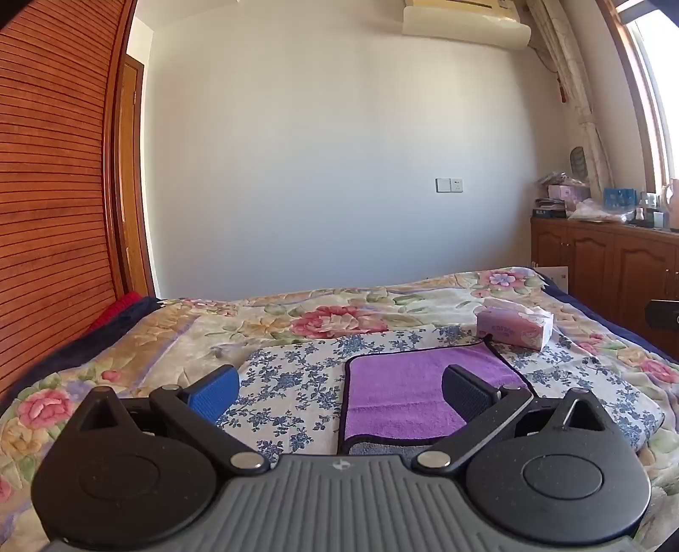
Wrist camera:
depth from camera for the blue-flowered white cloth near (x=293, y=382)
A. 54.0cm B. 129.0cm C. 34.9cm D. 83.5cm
A

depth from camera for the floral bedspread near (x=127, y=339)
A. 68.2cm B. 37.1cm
A

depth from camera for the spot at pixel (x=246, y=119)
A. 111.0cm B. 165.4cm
B

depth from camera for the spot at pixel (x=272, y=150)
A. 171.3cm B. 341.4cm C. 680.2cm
A

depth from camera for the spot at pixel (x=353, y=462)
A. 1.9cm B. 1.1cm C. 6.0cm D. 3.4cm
C

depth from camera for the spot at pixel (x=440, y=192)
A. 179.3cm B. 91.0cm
A

